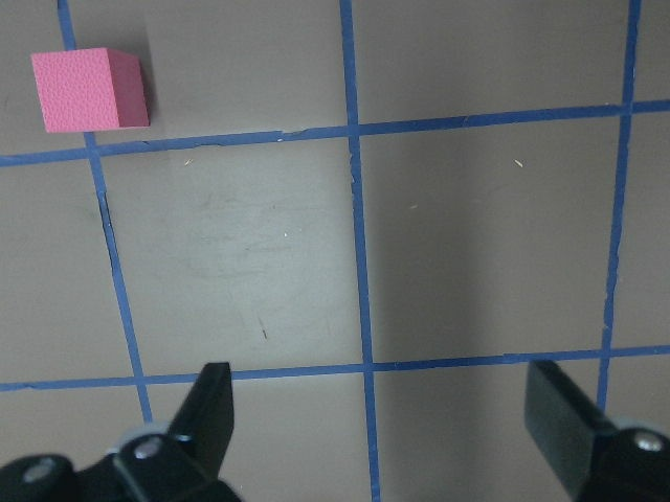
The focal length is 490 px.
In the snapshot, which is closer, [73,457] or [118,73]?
[118,73]

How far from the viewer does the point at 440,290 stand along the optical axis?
47.1 centimetres

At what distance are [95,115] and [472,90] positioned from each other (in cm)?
30.5

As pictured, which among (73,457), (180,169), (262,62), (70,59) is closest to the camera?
(70,59)

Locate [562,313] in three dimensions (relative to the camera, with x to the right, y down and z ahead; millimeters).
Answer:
(212, 62, 475)

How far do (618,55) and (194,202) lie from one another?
38.8 centimetres

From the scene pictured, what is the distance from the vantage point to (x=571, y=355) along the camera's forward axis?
19.19 inches

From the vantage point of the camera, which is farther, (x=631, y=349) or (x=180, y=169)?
(x=631, y=349)

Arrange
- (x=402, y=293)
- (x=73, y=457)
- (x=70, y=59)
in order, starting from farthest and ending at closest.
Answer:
(x=73, y=457)
(x=402, y=293)
(x=70, y=59)

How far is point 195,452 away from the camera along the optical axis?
0.362 ft

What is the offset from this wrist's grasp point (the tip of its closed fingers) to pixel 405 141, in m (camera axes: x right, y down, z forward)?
(0.043, -0.134, 0.273)

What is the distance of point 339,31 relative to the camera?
0.407 m

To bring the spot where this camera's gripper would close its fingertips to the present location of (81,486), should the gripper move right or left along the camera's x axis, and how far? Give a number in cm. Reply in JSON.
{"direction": "left", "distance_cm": 6.3}

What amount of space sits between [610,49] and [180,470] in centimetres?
45.5

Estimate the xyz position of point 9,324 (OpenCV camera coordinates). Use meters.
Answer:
(-0.336, 0.076, 0.490)

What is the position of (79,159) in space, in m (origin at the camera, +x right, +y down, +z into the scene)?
(-0.239, -0.081, 0.441)

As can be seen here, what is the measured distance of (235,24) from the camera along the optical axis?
40.7cm

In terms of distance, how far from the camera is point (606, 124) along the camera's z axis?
0.424m

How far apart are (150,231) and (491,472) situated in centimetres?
43.3

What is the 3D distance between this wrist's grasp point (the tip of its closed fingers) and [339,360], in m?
0.343

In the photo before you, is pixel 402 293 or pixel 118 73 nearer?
pixel 118 73

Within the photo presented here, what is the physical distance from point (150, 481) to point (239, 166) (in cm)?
37.6

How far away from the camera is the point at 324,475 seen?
21.05 inches

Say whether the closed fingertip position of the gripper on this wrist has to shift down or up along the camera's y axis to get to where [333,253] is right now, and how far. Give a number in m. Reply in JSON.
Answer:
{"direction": "up", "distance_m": 0.035}

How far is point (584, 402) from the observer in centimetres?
11.7

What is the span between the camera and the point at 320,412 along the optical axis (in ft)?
1.679

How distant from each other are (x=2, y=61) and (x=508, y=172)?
0.451m
